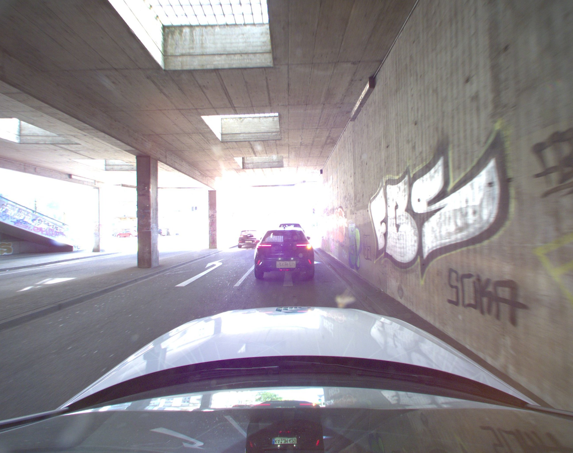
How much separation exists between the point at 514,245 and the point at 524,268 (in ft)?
0.67

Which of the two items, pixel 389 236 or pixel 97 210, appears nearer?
pixel 389 236

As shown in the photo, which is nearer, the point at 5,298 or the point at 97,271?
the point at 5,298

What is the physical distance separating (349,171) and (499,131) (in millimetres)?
5141

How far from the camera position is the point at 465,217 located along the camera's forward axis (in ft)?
8.20

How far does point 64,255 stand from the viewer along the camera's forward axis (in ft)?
43.1

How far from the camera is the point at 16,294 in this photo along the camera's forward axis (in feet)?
16.6

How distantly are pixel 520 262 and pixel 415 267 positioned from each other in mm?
1657

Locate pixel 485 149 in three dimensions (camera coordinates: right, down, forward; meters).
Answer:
(2.01, -0.77, 2.20)

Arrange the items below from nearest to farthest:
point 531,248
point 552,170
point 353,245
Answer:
point 552,170 → point 531,248 → point 353,245

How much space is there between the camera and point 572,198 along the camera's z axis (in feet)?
5.10

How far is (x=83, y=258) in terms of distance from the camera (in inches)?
498

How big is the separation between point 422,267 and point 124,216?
57460 mm

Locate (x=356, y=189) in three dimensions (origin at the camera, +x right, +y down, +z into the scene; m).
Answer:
(1.99, -1.07, 6.45)

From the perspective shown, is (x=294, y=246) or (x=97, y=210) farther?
(x=97, y=210)

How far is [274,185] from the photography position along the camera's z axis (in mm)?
16961

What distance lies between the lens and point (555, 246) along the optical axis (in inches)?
65.4

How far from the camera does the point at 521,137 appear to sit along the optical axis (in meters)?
1.88

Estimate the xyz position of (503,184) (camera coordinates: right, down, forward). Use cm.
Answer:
(203, -38, 205)

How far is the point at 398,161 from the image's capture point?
13.1 feet

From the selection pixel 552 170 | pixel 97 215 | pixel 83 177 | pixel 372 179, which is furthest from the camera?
pixel 97 215

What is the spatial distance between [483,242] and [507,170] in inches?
29.2

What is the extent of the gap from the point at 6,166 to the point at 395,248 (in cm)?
1675
